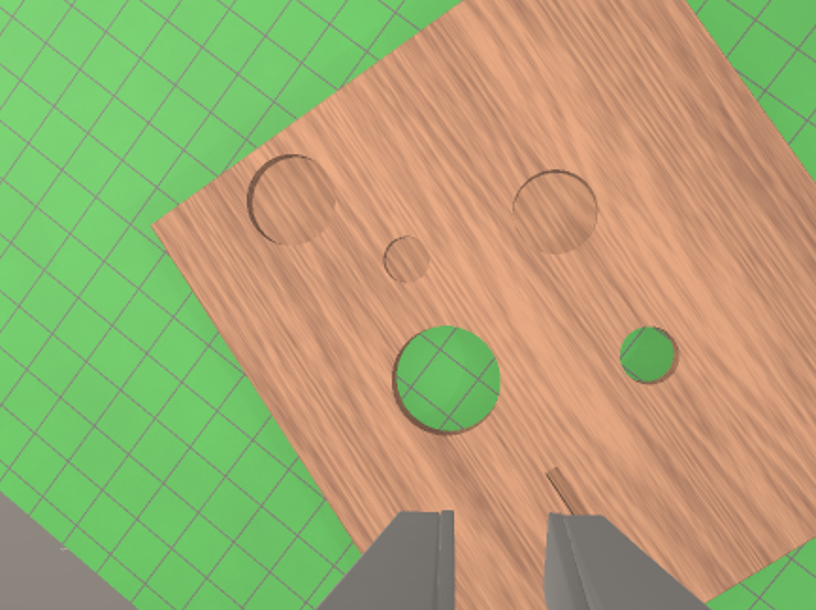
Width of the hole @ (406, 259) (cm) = 1.4
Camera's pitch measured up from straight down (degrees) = 10
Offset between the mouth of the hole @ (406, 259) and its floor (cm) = 0.3
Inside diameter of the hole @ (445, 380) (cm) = 3.3
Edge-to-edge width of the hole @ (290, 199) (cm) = 2.8
